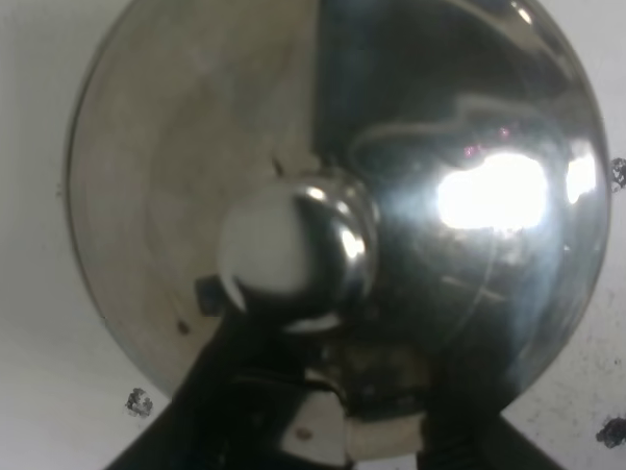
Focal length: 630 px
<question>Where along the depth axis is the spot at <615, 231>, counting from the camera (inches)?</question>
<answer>6.5</answer>
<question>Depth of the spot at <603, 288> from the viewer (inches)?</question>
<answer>6.7</answer>
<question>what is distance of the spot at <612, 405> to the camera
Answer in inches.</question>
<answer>7.0</answer>
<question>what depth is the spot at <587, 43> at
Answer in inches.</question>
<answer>6.1</answer>
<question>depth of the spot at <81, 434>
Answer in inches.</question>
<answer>8.3</answer>
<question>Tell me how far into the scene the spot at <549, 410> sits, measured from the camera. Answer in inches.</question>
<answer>7.1</answer>
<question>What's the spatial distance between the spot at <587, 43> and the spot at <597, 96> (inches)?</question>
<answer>0.5</answer>
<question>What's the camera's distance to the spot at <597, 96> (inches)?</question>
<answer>6.2</answer>
